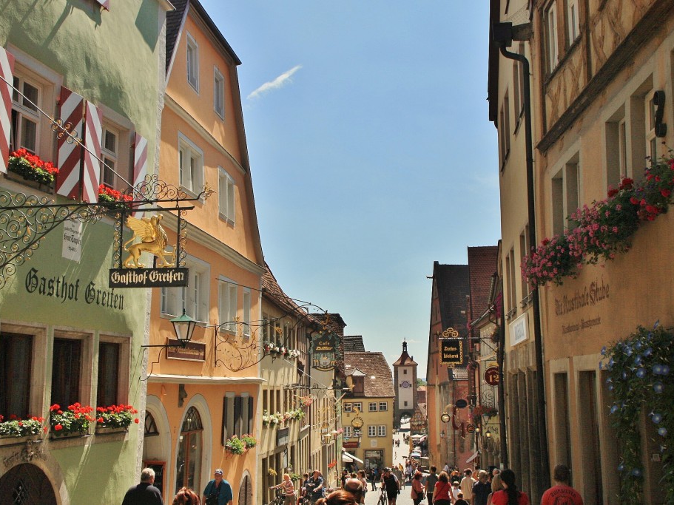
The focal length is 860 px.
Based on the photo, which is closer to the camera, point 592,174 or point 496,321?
point 592,174

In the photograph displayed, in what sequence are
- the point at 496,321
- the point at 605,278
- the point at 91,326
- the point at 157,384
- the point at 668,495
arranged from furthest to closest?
the point at 496,321 → the point at 157,384 → the point at 91,326 → the point at 605,278 → the point at 668,495

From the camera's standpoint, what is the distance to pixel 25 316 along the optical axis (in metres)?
9.83

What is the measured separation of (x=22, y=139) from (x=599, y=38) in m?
6.85

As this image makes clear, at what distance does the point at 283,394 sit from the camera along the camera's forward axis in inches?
1087

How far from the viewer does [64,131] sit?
9723 mm

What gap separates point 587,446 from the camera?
11.1m

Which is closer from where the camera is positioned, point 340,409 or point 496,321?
point 496,321

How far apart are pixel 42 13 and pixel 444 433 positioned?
39.9 meters

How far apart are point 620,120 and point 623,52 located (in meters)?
1.10

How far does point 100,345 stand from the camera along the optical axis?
1217 cm

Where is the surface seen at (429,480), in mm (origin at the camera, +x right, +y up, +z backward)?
(2359, -5834, -22044)

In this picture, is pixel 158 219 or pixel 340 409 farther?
pixel 340 409

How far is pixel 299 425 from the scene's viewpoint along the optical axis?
31.0 meters

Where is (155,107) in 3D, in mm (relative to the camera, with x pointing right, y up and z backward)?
(-2984, 2387, -14169)

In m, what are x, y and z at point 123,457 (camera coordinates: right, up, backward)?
(-3.04, -2.92, -12.24)

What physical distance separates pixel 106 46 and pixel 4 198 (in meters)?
3.74

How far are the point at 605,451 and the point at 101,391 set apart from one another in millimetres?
6767

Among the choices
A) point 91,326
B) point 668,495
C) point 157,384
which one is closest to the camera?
point 668,495

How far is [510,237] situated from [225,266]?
6242 mm

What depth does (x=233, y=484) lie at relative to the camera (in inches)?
756

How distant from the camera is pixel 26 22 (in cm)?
1009

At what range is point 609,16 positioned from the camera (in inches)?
371
